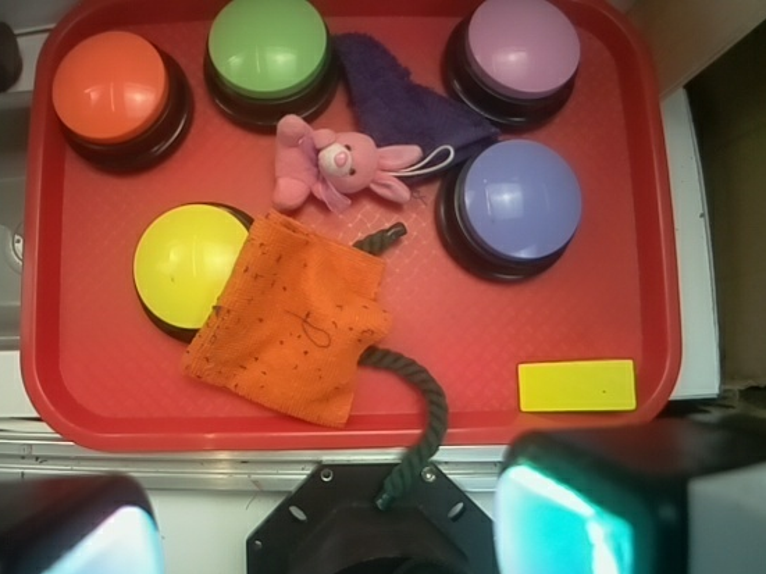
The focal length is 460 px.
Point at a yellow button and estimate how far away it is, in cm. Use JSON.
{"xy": [189, 256], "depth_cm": 25.1}
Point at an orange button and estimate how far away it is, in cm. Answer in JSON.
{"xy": [110, 86], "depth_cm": 25.7}
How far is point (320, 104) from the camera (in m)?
0.285
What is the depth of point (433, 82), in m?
0.296
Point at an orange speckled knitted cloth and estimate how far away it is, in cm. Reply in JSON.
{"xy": [289, 318], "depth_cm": 25.6}
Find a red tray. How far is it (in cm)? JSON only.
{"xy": [82, 375], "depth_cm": 28.1}
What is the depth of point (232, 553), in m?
0.280
